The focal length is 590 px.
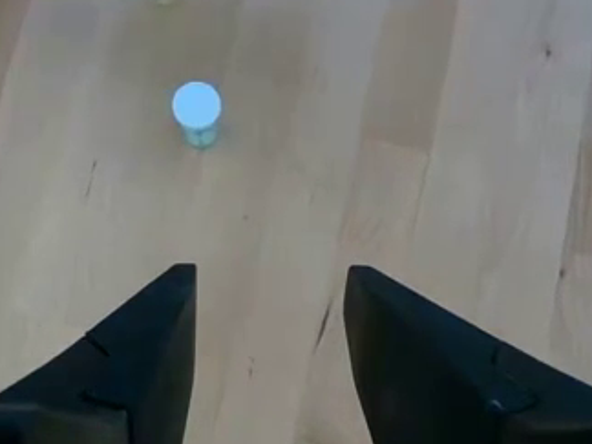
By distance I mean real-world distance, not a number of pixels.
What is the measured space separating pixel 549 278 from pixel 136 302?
361 mm

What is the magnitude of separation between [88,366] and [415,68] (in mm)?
370

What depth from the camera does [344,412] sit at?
1.222ft

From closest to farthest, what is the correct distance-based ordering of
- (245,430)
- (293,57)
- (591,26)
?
1. (245,430)
2. (293,57)
3. (591,26)

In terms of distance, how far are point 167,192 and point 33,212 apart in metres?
0.087

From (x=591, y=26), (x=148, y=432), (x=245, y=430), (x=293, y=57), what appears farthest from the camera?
(x=591, y=26)

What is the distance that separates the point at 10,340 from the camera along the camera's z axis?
1.154 ft

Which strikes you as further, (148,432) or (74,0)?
(74,0)

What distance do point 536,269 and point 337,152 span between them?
0.476ft

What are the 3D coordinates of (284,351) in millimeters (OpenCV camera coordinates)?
(-9, 80, 372)

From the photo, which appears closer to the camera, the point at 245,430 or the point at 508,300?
the point at 245,430

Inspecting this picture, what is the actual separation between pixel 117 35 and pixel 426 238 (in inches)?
9.52

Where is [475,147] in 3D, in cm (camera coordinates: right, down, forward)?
(11.5, -4.9, 40.0)

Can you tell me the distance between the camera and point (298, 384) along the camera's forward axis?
1.217 ft

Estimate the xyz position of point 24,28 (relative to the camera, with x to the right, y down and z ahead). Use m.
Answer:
(-0.182, -0.130, 0.371)

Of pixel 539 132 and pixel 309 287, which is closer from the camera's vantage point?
pixel 309 287

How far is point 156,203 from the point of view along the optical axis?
14.62 inches

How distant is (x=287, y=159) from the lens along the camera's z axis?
15.13 inches

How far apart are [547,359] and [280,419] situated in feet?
0.557

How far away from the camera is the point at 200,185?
1.233ft

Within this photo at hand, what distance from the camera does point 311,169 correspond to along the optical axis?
38.6cm

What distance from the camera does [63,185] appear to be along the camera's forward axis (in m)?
0.365

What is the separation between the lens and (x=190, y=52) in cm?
38.4
